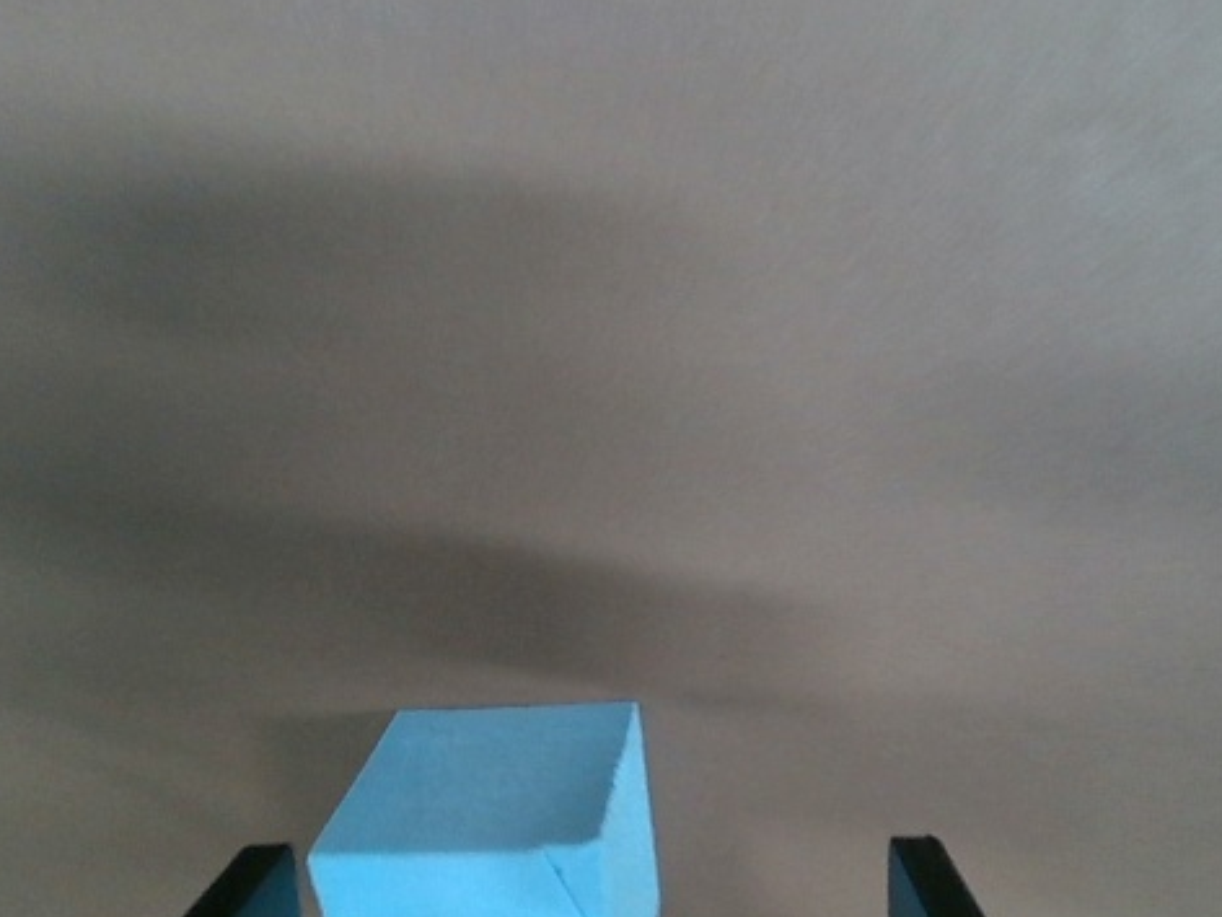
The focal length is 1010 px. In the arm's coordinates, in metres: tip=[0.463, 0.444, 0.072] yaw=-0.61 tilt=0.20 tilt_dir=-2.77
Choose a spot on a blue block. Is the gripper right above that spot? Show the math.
Blue block: pixel (485, 856)
Where the gripper would land: (647, 661)
Offset right in the picture ≈ -0.022 m
Offset up in the picture ≈ -0.008 m
Picture right, in the arm's axes = (cos(yaw), sin(yaw)) = (cos(-0.61), sin(-0.61)) = (0.820, -0.573)
Picture up, in the arm's axes = (-sin(yaw), cos(yaw)) = (0.573, 0.820)
Move = offset right × picture right + offset up × picture up = -0.022 × (0.820, -0.573) + (-0.008) × (0.573, 0.820) = (-0.023, 0.006) m
Target = tip + move = (0.463, 0.444) + (-0.023, 0.006) = (0.440, 0.450) m
Length of the move = √((-0.023)² + 0.006²) = 0.024 m
Lined up (within 0.02 m)? 0.024 ≥ 0.02, so no
